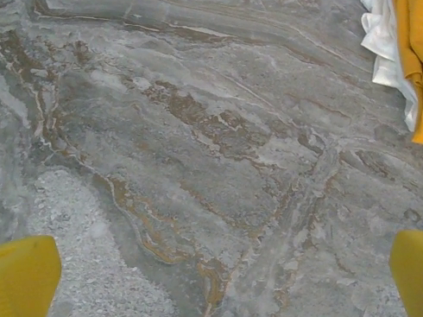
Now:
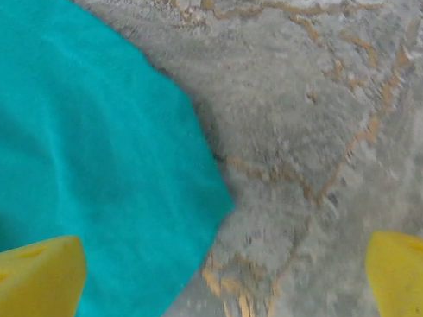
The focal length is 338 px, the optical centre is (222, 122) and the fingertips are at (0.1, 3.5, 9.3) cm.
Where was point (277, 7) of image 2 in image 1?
[248, 159]
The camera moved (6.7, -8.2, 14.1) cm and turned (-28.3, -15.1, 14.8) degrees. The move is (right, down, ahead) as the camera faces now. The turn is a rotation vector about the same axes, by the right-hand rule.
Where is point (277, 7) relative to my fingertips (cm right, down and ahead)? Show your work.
Match in image 1: (248, 159)
Lens distortion: small
Without the rotation = (248, 159) rotated by (28.3, 15.1, -14.8) degrees = (335, -40)
Parallax in x = 335 - 277 = 58 px
Pixels from centre = 335 - 222 = 113 px
Depth = (focal length · move right - pixels from centre · move ahead) / parallax = (338 · 6.7 - 113 · 14.1) / 58 = (2264.6 - 1593.3) / 58 = 671.3 / 58 = 11.6 cm
Right of the camera = (x - centre x) · depth / focal length = (277 - 222) · 11.6 / 338 = 1.9 cm
Down from the camera = (y - centre y) · depth / focal length = (7 - 122) · 11.6 / 338 = -3.9 cm
Offset = (right, down, depth) - fingertips = (1.9, -3.9, 11.6) - (0.1, 3.5, 9.3) = (1.8, -7.4, 2.3) cm
If I closed now, would that point be between the fingertips? no
